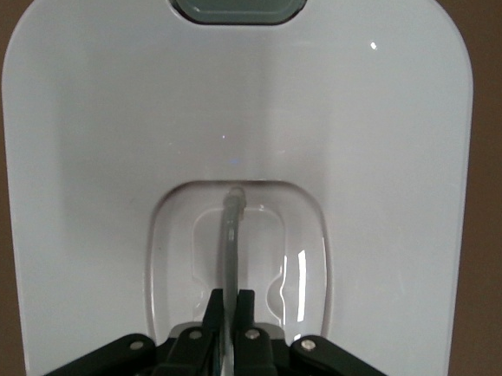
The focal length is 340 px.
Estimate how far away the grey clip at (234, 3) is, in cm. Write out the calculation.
Physical size ~ 6.1 cm
Edges: (172, 3), (304, 3)
Apparent size = 304 - 172 = 132 px
Depth = focal length * physical size / apparent size = 340 * 6.1 / 132 = 15.7 cm
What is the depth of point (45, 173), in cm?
16.9
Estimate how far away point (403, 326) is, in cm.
17.8
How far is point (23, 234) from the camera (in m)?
0.174
